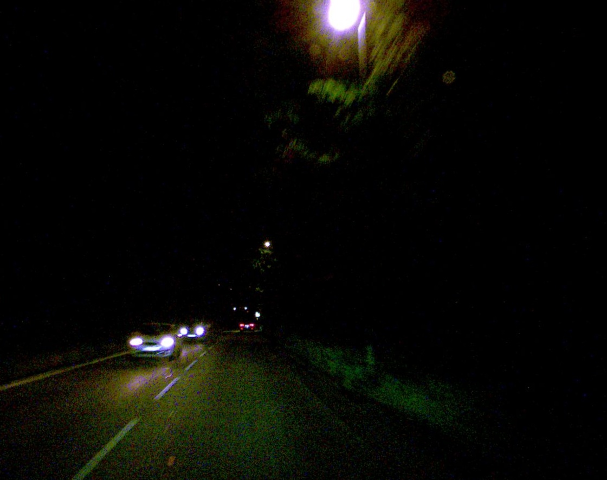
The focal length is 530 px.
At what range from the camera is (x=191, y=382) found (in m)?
12.5

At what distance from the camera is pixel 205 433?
674 centimetres

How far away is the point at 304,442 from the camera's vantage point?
6.35m

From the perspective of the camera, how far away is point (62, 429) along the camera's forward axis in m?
6.83

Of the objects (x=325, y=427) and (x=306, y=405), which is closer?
(x=325, y=427)

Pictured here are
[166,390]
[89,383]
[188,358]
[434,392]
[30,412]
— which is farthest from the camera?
[188,358]

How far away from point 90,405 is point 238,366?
8.11 meters

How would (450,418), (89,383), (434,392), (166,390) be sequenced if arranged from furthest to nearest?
(89,383)
(166,390)
(434,392)
(450,418)

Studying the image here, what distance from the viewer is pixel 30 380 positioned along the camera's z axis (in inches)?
484

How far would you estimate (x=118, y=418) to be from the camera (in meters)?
7.59

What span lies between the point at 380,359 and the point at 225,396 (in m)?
4.39

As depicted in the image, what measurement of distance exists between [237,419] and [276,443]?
1638 millimetres

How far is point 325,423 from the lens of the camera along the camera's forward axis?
7.52m

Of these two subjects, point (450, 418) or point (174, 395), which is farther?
point (174, 395)

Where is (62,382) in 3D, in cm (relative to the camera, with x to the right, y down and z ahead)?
(-603, 347, 1225)

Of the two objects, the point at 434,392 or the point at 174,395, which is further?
the point at 174,395

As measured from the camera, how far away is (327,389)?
1131cm

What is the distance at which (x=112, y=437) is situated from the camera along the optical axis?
6.34 meters

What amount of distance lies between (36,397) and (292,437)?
6.12 meters

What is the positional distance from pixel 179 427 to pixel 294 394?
3.81 m

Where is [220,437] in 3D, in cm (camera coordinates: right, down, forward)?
(-107, 254, 658)

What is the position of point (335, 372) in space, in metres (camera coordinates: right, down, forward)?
(0.78, 3.06, 12.36)

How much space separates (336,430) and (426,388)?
1466mm
